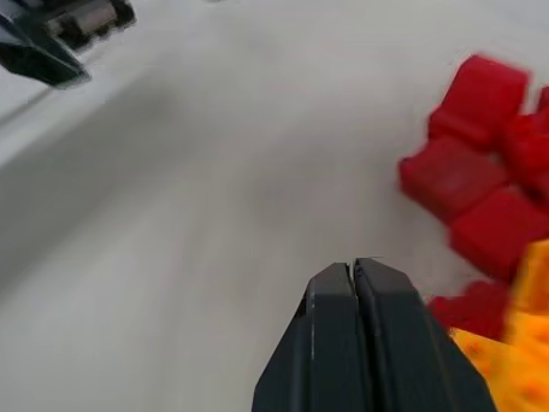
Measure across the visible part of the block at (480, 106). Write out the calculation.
True span: about 3.1 cm
Edges: (449, 87), (506, 122)
Span in the image = sqrt((506 - 449)^2 + (122 - 87)^2) = 67 px
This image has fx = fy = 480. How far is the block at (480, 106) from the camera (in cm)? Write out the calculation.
Depth = focal length * true span / span in the image = 480 * 3.1 / 67 = 22.2 cm
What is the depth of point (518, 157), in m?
0.198
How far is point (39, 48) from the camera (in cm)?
16.0
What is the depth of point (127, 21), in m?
0.226
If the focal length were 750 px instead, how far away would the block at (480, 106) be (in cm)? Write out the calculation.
Depth = focal length * true span / span in the image = 750 * 3.1 / 67 = 34.7 cm
